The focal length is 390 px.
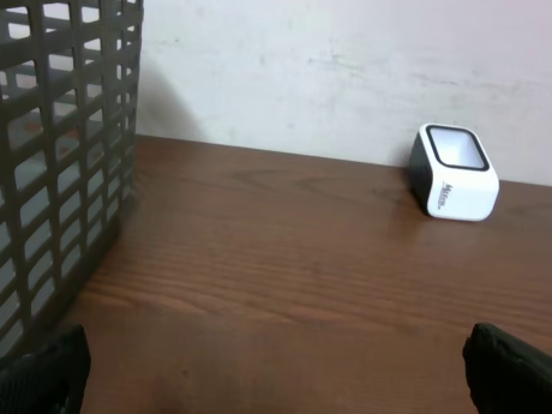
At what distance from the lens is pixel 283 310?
0.335 metres

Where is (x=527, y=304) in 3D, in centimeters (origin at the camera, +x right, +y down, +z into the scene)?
(24.8, 9.6, 38.1)

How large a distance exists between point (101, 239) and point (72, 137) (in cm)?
12.0

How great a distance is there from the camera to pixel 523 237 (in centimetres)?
49.2

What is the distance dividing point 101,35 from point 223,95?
1.096 ft

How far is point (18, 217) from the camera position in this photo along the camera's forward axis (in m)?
0.198

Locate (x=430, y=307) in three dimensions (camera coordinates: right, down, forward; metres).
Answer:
(0.143, 0.093, 0.360)

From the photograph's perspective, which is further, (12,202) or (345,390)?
(345,390)

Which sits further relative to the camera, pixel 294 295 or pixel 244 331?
pixel 294 295

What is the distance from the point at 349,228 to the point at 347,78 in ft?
0.760

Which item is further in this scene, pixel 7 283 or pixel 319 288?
pixel 319 288

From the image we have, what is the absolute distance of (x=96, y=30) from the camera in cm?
23.5

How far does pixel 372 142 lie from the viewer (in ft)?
1.987

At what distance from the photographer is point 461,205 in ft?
1.593

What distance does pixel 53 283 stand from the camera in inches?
10.15

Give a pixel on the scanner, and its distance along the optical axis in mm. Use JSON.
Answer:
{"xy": [453, 172], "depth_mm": 469}

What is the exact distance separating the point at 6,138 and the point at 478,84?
1.910 feet

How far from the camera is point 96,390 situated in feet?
0.826
